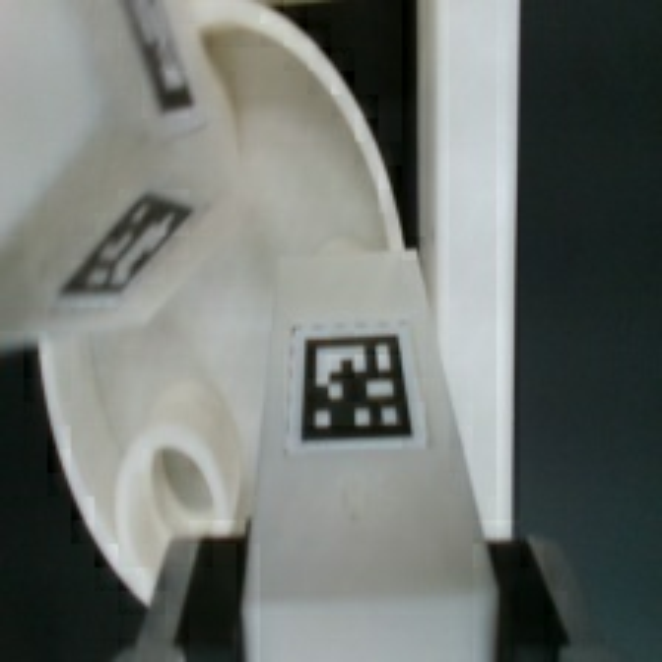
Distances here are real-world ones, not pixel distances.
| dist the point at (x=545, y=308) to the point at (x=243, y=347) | 10.1cm |
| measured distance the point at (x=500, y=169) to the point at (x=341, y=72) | 5.2cm |
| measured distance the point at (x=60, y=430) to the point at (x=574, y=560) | 17.7cm |
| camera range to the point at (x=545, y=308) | 15.6cm |
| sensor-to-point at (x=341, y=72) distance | 14.5cm |
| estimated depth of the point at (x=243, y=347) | 15.5cm |
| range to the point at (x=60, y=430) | 14.9cm |
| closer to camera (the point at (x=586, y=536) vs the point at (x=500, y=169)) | The point at (x=500, y=169) |
